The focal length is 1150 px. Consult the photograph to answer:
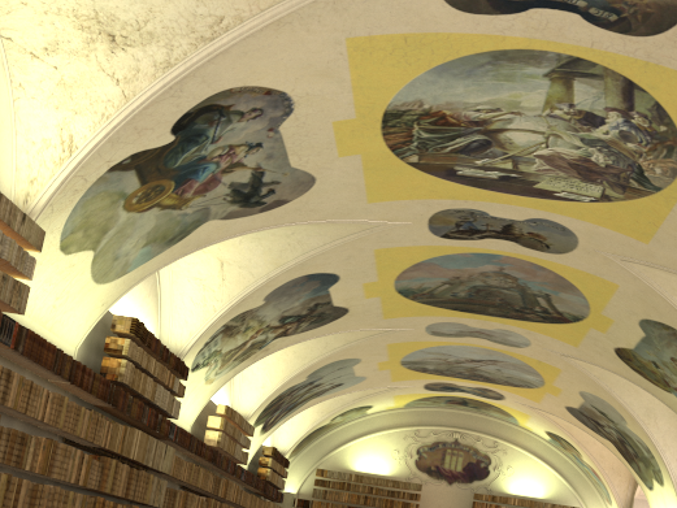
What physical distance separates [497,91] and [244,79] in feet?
9.64

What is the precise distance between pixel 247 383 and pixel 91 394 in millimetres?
12921

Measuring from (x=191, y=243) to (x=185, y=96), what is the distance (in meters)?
4.19

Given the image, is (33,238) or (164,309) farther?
(164,309)

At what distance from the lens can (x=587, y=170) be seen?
15.2 metres

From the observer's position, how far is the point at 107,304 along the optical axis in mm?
15951

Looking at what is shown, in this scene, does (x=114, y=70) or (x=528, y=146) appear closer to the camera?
(x=114, y=70)

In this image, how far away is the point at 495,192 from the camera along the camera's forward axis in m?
16.8

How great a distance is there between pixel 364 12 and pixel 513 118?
3.15 meters

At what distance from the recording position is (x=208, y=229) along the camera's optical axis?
1635 cm

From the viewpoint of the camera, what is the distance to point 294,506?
118 feet

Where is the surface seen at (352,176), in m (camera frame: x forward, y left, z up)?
(16.17, -0.21, 1.07)

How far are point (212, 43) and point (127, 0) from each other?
0.89 meters

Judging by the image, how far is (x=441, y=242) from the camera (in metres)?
19.4

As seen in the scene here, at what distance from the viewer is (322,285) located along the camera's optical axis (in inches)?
836

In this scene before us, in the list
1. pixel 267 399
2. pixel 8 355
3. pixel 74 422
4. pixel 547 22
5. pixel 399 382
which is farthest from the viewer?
pixel 399 382

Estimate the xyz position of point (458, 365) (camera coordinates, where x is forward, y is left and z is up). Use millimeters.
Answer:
(30085, -3141, -2936)

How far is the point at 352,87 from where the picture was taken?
44.0ft

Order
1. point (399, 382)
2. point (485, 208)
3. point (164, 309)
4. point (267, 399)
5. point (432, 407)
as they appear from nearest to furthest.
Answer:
point (485, 208)
point (164, 309)
point (267, 399)
point (399, 382)
point (432, 407)

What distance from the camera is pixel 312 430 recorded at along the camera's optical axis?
35604mm

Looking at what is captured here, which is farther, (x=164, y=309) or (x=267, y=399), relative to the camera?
(x=267, y=399)

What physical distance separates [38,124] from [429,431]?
86.3 feet

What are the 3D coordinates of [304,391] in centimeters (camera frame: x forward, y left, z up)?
(2974, 87, -355)
